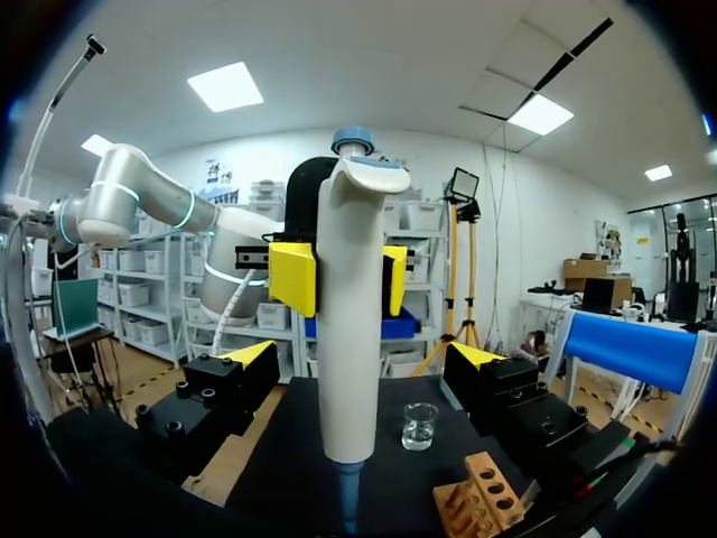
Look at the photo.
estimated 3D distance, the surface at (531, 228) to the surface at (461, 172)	168 centimeters
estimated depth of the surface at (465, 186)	164 centimeters
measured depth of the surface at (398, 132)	238 centimeters
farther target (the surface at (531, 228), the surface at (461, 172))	The surface at (531, 228)
